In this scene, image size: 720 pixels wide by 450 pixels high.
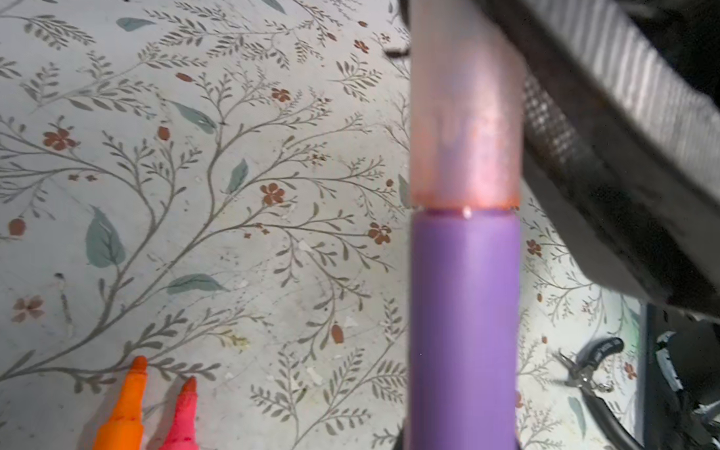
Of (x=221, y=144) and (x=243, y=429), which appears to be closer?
(x=243, y=429)

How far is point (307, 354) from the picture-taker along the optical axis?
25.4cm

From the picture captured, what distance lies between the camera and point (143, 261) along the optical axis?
24.7 centimetres

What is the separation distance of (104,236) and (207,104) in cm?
10.9

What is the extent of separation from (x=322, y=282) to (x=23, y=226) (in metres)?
0.138

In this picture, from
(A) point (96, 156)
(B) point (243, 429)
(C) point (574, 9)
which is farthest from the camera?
(A) point (96, 156)

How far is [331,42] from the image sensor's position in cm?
41.8

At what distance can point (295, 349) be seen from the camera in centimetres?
25.3

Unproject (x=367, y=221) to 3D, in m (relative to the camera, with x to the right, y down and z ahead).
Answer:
(0.009, -0.003, 0.321)

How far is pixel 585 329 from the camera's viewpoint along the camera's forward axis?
1.190 ft

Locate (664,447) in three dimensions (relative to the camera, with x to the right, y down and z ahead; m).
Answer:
(0.239, 0.164, 0.315)

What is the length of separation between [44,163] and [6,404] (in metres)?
0.107

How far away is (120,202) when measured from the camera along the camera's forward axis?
258 mm

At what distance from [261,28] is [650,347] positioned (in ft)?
1.440

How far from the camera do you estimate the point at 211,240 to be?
26.7cm

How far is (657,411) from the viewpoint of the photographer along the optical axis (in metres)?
0.333

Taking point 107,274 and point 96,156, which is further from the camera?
point 96,156

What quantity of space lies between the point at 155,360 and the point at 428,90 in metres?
0.208

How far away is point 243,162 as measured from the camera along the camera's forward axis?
0.303 m

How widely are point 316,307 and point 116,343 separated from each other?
0.093 meters

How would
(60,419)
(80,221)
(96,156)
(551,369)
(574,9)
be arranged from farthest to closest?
1. (551,369)
2. (96,156)
3. (80,221)
4. (60,419)
5. (574,9)

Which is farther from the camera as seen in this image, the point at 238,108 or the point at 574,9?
the point at 238,108

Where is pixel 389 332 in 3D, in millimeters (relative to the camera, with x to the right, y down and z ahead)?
(22, 62, 281)
